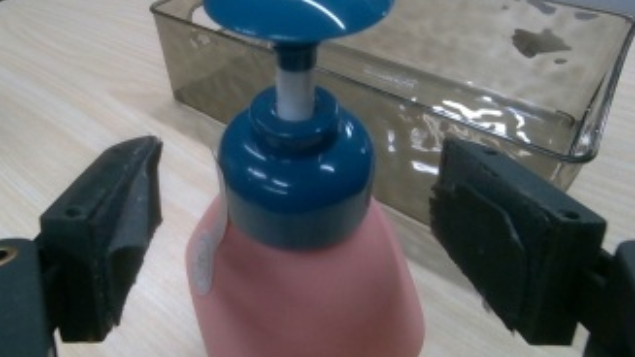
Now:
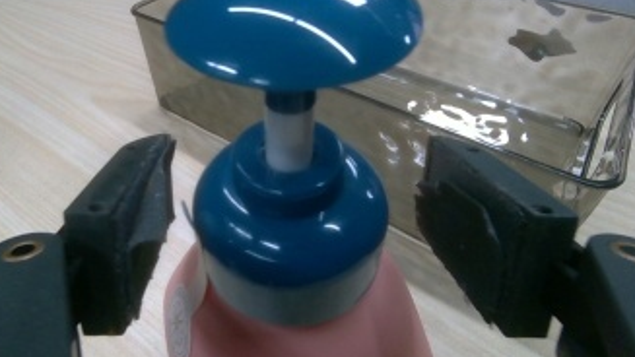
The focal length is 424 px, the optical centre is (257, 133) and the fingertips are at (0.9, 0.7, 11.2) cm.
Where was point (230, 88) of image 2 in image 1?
[241, 80]
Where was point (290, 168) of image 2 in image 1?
[296, 118]
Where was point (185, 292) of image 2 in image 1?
[207, 235]
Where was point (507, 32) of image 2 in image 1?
[502, 30]
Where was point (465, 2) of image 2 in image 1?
[462, 2]
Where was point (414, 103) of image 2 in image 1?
[416, 98]
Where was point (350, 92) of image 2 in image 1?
[353, 81]
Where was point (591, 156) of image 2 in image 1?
[575, 142]
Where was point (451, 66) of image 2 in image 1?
[450, 63]
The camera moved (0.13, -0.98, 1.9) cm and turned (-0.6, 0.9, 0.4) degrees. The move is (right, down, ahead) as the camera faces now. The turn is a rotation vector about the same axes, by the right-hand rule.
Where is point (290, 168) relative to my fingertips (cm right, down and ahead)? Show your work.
Same point in image 1: (296, 118)
Lens distortion: small
With the camera's turn undone = (296, 118) rotated by (0.6, -0.9, -0.4) degrees = (289, 113)
Parallax in y = 113 - 168 = -55 px
Pixels from centre = 113 - 133 = -20 px
Depth = (focal length · move down - pixels from centre · move ahead) / parallax = (424 · (-0.98) - (-20) · 1.9) / (-55) = (-415.52 - (-38)) / (-55) = -377.52 / (-55) = 6.9 cm
Right of the camera = (x - centre x) · depth / focal length = (290 - 257) · 6.9 / 424 = 0.5 cm
Down from the camera = (y - centre y) · depth / focal length = (168 - 133) · 6.9 / 424 = 0.6 cm
From the fingertips = (right, down, depth) - fingertips = (0.5, 0.6, 6.9) - (0.9, 0.7, 11.2) = (-0.4, -0.1, -4.3) cm
Between the fingers? maybe
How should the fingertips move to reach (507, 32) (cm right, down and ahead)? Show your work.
Same point in image 1: (502, 30)
Lens distortion: small
With the camera's turn undone = (502, 30) rotated by (0.6, -0.9, -0.4) degrees = (493, 25)
Parallax in x = 493 - 507 = -14 px
Pixels from centre = 493 - 257 = 236 px
Depth = (focal length · move right - pixels from centre · move ahead) / parallax = (424 · 0.13 - 236 · 1.9) / (-14) = (55.12 - 448.4) / (-14) = -393.28 / (-14) = 28.1 cm
Right of the camera ≈ 16.7 cm
Down from the camera ≈ -6.8 cm
From the fingertips = (right, down, depth) - fingertips = (16.7, -6.8, 28.1) - (0.9, 0.7, 11.2) = (15.8, -7.5, 16.9) cm
Between the fingers? no
